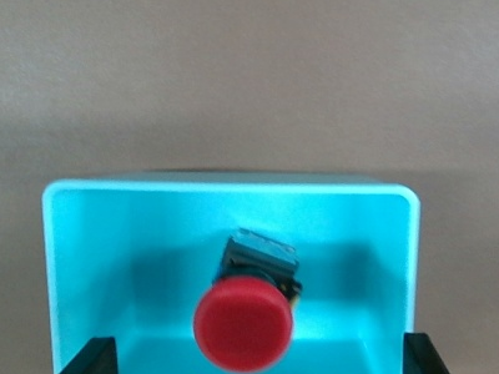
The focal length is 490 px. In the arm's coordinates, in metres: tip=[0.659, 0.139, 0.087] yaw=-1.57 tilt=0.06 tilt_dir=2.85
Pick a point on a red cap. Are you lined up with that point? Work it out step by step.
Red cap: at (245, 323)
Spot straight below the gripper: (266, 321)
Error right in the picture ≈ -0.009 m
Error up in the picture ≈ -0.001 m
Picture right, in the arm's axes = (cos(yaw), sin(yaw)) = (cos(-1.57), sin(-1.57)) = (0.001, -1.000)
Picture up, in the arm's axes = (-sin(yaw), cos(yaw)) = (1.000, 0.001)
Move = error right × picture right + error up × picture up = -0.009 × (0.001, -1.000) + (-0.001) × (1.000, 0.001) = (-0.001, 0.009) m
Target = tip + move = (0.659, 0.139) + (-0.001, 0.009) = (0.658, 0.148) m
Length of the move = √((-0.001)² + 0.009²) = 0.009 m
Lined up (within 0.02 m)? 0.009 < 0.02, so yes
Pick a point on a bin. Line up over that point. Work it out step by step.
Bin: at (227, 188)
Spot straight below the gripper: (266, 321)
Error right in the picture ≈ -0.015 m
Error up in the picture ≈ 0.049 m
Picture right, in the arm's axes = (cos(yaw), sin(yaw)) = (cos(-1.57), sin(-1.57)) = (0.001, -1.000)
Picture up, in the arm's axes = (-sin(yaw), cos(yaw)) = (1.000, 0.001)
Move = error right × picture right + error up × picture up = -0.015 × (0.001, -1.000) + 0.049 × (1.000, 0.001) = (0.049, 0.015) m
Target = tip + move = (0.659, 0.139) + (0.049, 0.015) = (0.708, 0.154) m
Length of the move = √(0.049² + 0.015²) = 0.051 m
Lined up to begin with (within 0.02 m)? 0.051 ≥ 0.02, so no
